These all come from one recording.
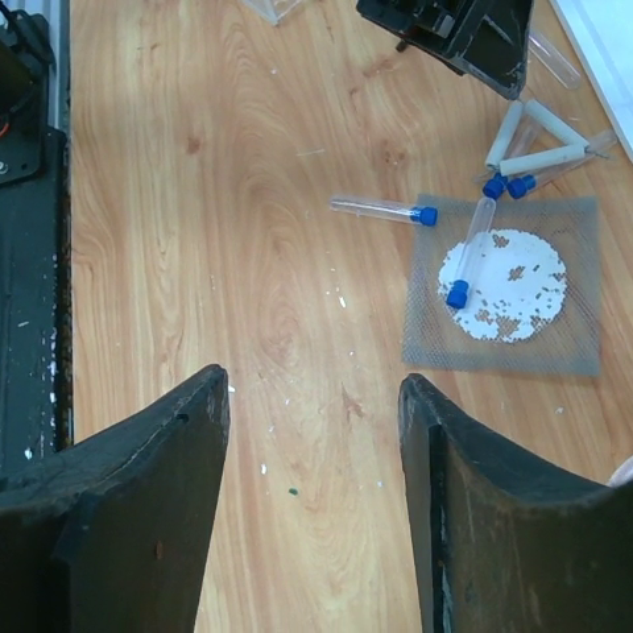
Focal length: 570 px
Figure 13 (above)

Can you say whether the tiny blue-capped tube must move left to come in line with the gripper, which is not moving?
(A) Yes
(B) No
A
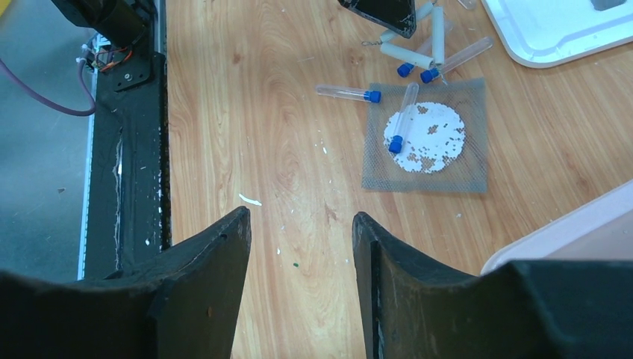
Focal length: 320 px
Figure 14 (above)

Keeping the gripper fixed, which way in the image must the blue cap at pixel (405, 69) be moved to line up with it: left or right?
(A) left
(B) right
A
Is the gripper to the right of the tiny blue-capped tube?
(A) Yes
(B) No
B
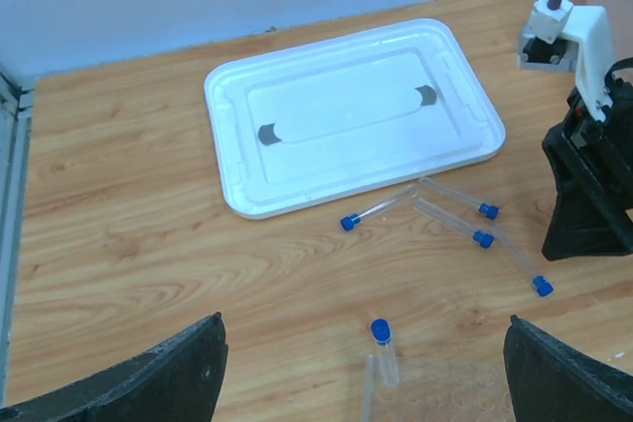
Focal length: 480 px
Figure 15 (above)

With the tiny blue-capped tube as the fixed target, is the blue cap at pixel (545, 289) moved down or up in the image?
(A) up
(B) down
A
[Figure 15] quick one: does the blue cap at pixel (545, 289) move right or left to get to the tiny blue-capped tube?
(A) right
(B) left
B
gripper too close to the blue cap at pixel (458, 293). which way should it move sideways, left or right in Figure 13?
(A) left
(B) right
A
